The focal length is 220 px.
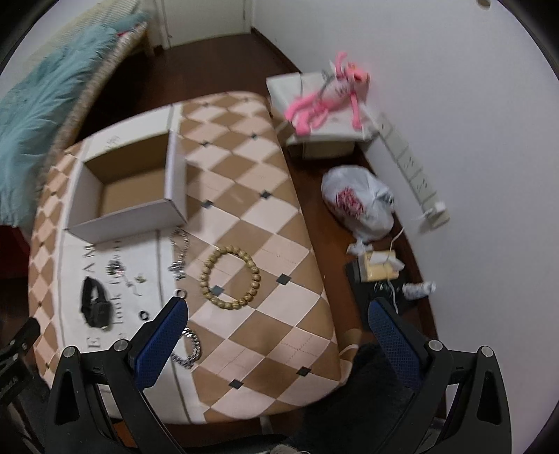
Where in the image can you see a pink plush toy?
[325, 98]

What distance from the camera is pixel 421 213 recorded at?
24.01 inches

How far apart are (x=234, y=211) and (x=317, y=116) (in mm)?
643

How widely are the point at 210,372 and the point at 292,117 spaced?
0.782 metres

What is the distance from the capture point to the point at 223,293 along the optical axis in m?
0.253

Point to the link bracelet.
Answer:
[190, 349]

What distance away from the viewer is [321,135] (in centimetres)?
68.6

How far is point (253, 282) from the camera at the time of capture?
0.258 m

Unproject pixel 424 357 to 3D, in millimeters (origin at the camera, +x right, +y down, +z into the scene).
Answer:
(54, 44, 56)

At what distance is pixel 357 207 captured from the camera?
62.4 centimetres

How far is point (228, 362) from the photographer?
0.736 ft

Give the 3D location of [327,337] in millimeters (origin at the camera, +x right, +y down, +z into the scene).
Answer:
(63, 125, 245)

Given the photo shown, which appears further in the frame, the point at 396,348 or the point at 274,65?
the point at 274,65

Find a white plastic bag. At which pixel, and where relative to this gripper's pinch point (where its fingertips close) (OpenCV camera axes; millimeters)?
(356, 203), offset (240, -142, 493)

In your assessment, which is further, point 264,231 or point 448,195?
point 448,195

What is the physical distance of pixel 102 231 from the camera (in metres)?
0.227

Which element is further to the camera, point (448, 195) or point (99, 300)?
point (448, 195)

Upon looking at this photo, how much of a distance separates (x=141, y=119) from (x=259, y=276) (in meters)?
0.417

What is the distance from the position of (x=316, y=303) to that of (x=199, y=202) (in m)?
0.211

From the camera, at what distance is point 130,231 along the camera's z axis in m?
0.254

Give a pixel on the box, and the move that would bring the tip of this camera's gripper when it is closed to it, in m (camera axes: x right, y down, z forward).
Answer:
(129,217), offset (-0.183, -0.062, 0.090)

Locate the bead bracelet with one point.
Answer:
(231, 278)
